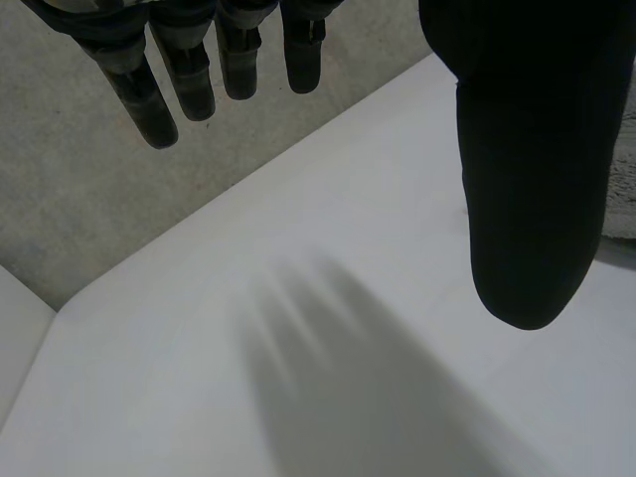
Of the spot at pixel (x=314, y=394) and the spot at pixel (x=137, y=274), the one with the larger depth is the spot at pixel (x=137, y=274).
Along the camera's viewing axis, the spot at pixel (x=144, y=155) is 58.7 cm out.
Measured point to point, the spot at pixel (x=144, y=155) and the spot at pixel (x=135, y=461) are 46.2 cm apart.
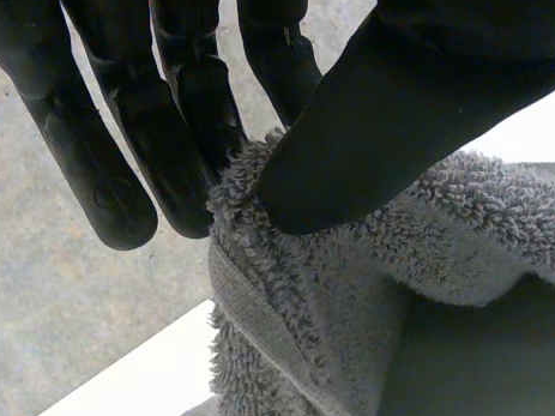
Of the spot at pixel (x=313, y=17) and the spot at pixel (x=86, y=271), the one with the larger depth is the spot at pixel (x=313, y=17).
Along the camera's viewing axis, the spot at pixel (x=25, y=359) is 61.0 cm out.
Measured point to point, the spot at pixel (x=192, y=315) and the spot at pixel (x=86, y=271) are 15.9 cm apart.
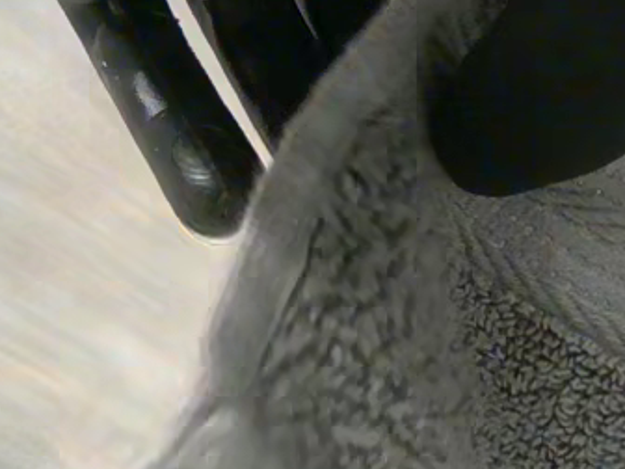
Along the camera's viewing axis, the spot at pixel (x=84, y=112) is 55.3 cm out.
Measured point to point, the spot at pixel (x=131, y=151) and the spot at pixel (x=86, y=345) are 15.2 cm apart.
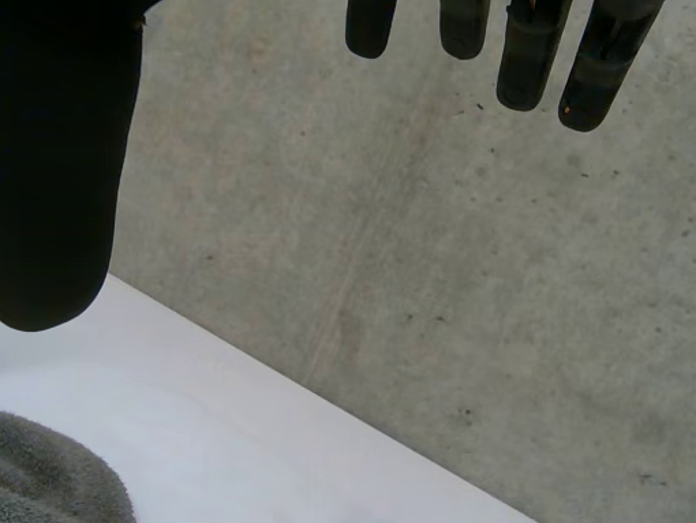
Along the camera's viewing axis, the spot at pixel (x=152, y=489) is 43.4 cm out.
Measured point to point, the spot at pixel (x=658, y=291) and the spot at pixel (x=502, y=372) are 19.4 cm apart.
